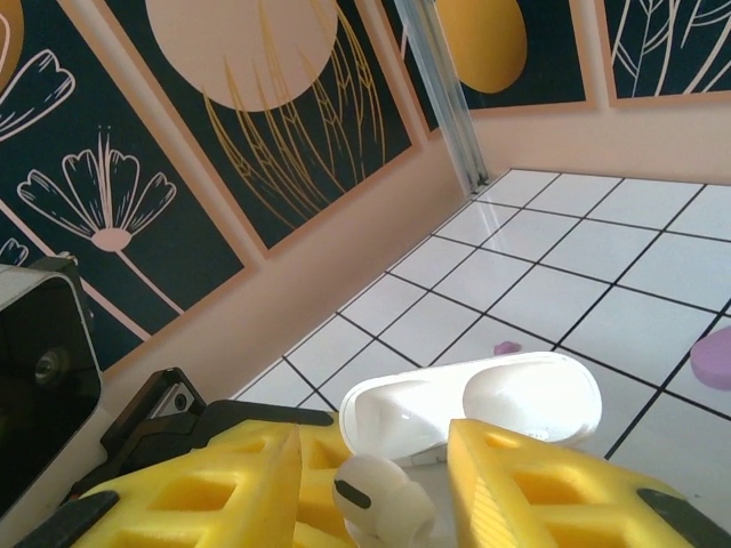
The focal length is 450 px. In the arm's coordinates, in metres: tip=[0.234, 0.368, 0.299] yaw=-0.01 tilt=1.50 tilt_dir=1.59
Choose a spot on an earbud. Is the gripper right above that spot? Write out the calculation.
Earbud: at (392, 513)
Where the gripper would land: (388, 464)
Offset right in the picture ≈ -0.001 m
Offset up in the picture ≈ -0.009 m
Picture right, in the arm's axes = (cos(yaw), sin(yaw)) = (cos(-0.01), sin(-0.01)) = (1.000, -0.010)
Picture up, in the arm's axes = (-sin(yaw), cos(yaw)) = (0.010, 1.000)
Move = offset right × picture right + offset up × picture up = -0.001 × (1.000, -0.010) + (-0.009) × (0.010, 1.000) = (-0.001, -0.009) m
Goal = tip + move = (0.234, 0.368) + (-0.001, -0.009) = (0.233, 0.359) m
Distance to move = √((-0.001)² + (-0.009)²) = 0.009 m
Lined up (within 0.02 m)? 0.009 < 0.02, so yes
